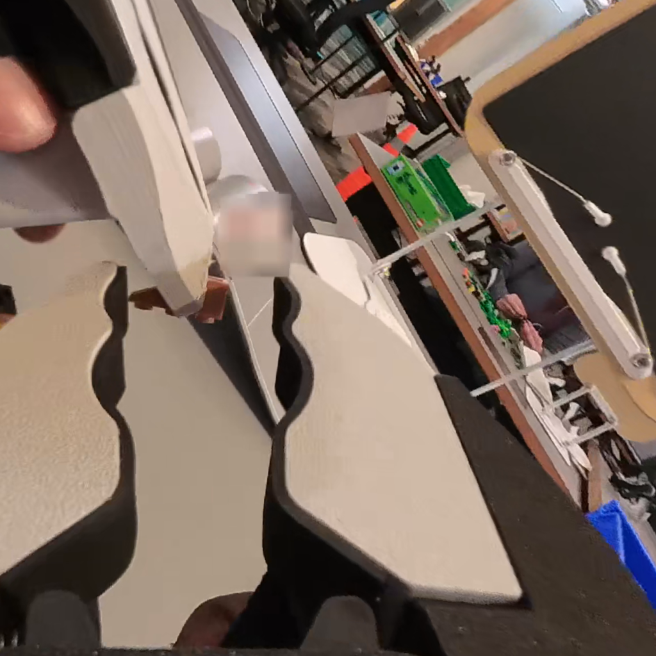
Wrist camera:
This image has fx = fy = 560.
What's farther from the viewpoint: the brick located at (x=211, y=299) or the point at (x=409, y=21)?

point at (x=409, y=21)

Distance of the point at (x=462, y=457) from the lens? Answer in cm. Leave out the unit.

8.6

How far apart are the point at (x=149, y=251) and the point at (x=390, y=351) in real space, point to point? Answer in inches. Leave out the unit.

2.1

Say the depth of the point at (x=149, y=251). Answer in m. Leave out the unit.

0.115

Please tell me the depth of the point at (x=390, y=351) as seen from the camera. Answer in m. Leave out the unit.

0.105

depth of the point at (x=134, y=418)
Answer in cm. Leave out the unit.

21.6

